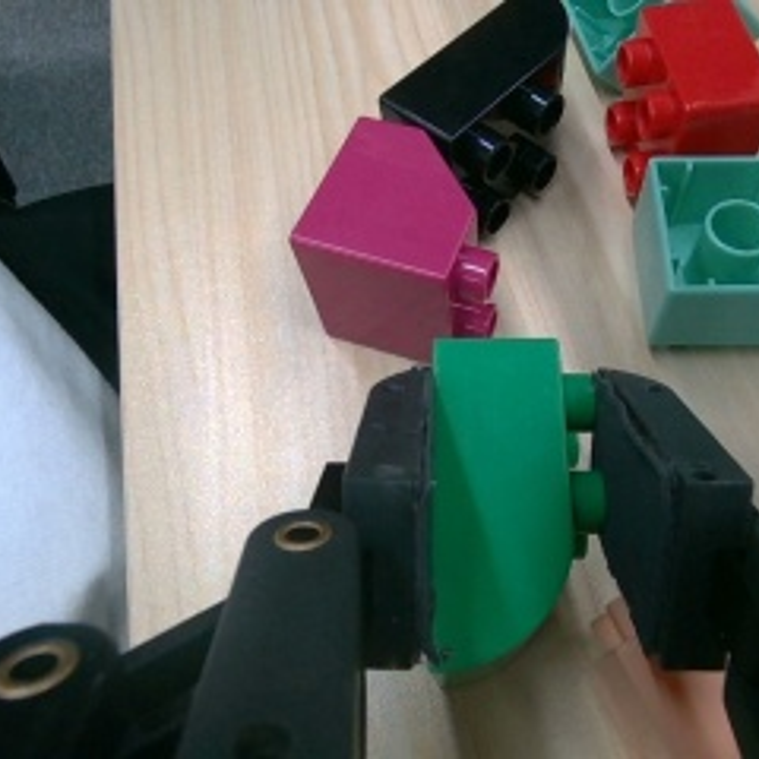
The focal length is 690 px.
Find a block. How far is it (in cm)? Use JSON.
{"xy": [396, 270], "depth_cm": 11.4}
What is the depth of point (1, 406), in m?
0.17
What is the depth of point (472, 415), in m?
0.09
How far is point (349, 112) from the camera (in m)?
0.17
